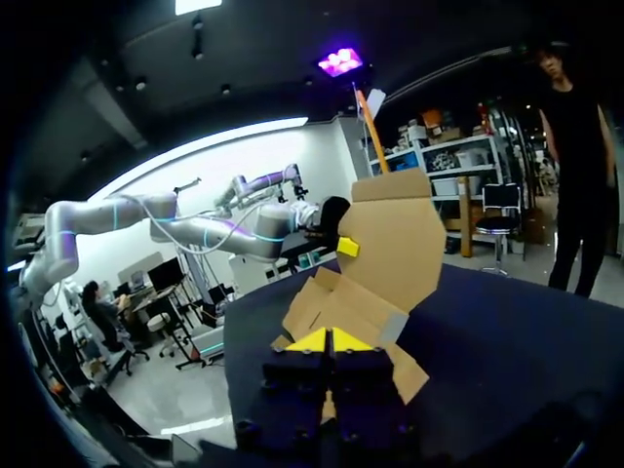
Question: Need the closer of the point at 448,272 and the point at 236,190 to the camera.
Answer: The point at 448,272.

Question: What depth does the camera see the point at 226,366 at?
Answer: 39 cm.

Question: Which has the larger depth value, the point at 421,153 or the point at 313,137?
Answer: The point at 313,137.

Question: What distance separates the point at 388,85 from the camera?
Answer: 243 cm.

